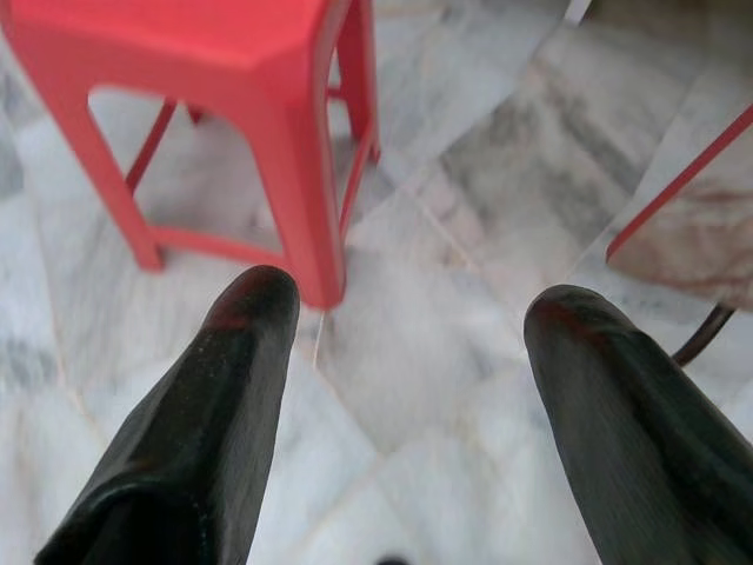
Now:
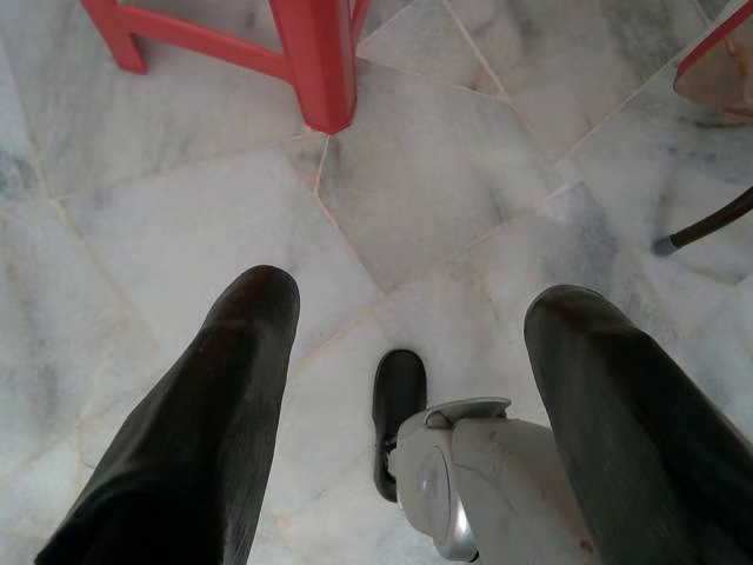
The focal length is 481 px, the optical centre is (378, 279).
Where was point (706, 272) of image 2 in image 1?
hidden
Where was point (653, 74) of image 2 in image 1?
[594, 240]
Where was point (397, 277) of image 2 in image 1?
[394, 438]
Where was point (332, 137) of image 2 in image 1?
[326, 313]
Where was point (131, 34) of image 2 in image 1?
[155, 245]
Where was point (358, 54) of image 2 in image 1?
[346, 243]
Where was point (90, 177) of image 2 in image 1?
[106, 365]
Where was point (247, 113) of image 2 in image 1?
hidden
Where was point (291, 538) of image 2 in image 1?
out of view
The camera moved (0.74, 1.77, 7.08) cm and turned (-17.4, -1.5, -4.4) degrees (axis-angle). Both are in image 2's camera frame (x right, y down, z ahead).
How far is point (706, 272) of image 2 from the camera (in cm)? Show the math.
Same point in image 1: hidden, so can't triangulate
Estimated depth ≈ 69.0 cm
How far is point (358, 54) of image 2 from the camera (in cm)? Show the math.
Same point in image 1: (346, 243)
Lens distortion: small
With the camera's turn undone = (346, 243) rotated by (17.4, 1.5, 4.4) degrees = (366, 86)
Shift in y = 86 - 54 = 32 px
Pixels from centre = 86 - 279 = -193 px
Depth = (focal length × move down - pixels from centre × move ahead) / shift = (481 × 1.77 - (-193) × 7.08) / 32 = (851.37 - (-1366.44)) / 32 = 2217.81 / 32 = 69.3 cm
